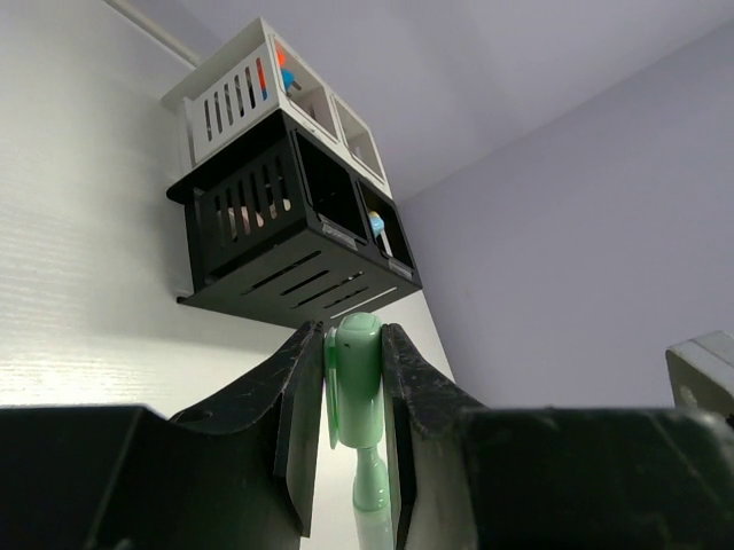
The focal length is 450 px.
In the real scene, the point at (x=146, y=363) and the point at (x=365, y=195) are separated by 24.3 centimeters, point to point.
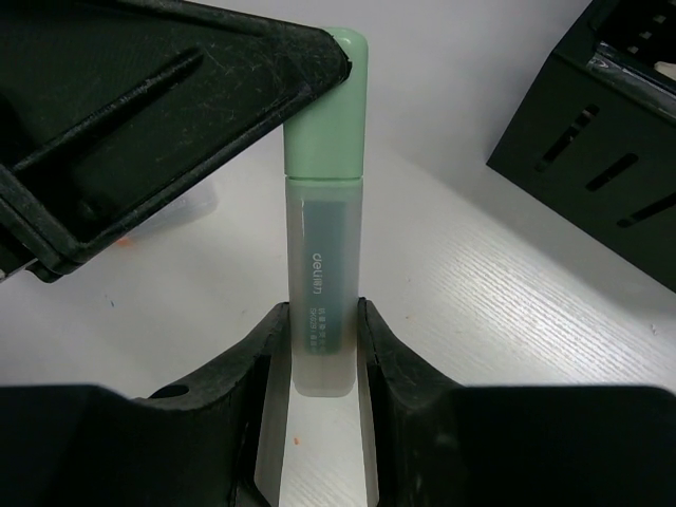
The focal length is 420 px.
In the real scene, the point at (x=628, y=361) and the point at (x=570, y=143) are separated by 15.7 centimeters, point to point.
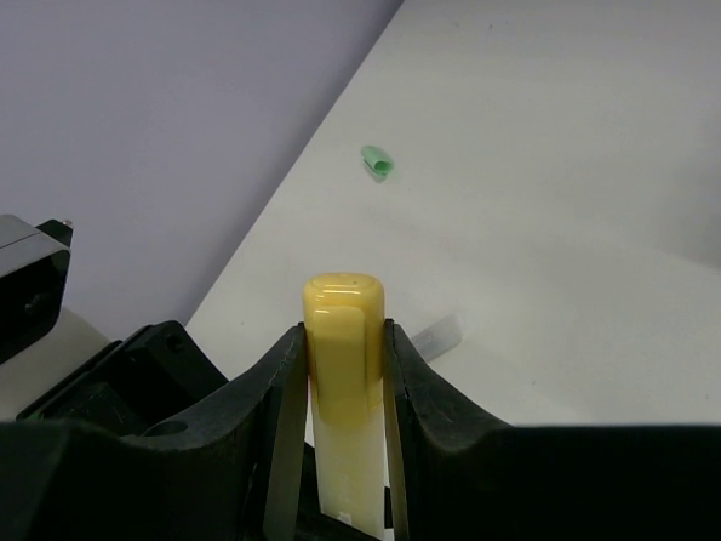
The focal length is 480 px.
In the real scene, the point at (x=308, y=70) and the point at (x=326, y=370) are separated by 57.6 centimeters, point to point.
